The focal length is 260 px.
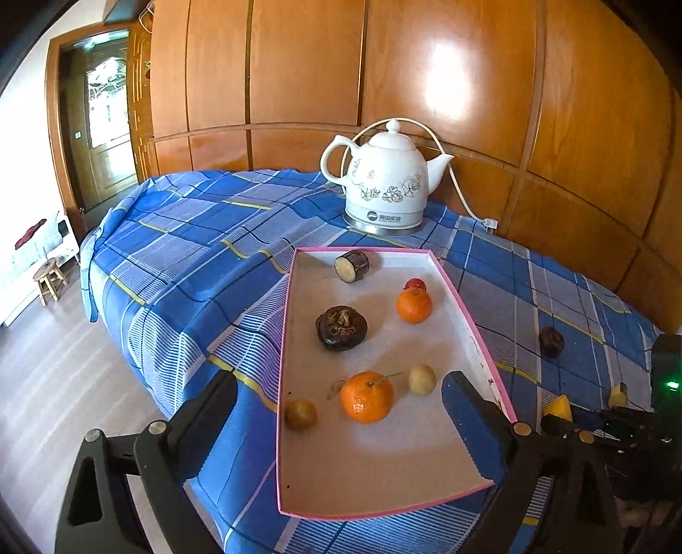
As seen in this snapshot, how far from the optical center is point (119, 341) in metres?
0.290

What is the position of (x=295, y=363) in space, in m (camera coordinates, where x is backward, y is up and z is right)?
(-0.236, -0.061, -0.041)

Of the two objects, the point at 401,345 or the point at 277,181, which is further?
the point at 277,181

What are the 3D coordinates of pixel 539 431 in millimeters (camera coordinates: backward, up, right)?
(-177, -133, 199)

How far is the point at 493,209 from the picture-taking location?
19.28 inches

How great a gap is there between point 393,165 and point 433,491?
41.9 centimetres

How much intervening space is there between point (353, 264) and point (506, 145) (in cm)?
43.7

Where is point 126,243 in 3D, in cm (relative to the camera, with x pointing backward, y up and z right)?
(-41.6, 11.7, -45.7)

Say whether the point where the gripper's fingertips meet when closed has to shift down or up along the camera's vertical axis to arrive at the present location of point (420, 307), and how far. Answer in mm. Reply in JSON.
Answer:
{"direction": "up", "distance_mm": 24}

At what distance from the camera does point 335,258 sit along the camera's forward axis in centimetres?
34.7

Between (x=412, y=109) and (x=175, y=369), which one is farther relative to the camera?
(x=412, y=109)

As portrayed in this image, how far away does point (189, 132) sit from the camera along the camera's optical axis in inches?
30.64

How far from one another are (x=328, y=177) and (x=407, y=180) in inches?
5.88

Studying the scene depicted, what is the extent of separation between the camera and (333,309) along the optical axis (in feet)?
0.846

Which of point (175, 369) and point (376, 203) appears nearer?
point (175, 369)

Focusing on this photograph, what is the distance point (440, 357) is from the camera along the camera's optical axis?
247 mm

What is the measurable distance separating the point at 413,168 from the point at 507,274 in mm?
236

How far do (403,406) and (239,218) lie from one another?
17.25 inches

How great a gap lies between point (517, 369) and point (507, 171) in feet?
1.398

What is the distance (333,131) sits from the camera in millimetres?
568

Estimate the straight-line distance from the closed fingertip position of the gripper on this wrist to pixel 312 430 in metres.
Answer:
0.093

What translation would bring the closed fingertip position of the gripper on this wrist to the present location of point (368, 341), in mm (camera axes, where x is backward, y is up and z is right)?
(-130, -10, 29)

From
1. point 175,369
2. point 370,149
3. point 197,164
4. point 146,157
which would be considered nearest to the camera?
point 175,369

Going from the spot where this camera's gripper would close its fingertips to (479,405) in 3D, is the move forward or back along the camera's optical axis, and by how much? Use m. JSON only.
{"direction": "back", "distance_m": 0.050}

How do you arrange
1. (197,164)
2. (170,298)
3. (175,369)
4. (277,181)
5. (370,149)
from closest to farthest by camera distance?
(175,369), (170,298), (370,149), (277,181), (197,164)

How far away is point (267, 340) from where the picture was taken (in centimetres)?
24.2

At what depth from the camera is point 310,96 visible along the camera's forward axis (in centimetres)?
52.6
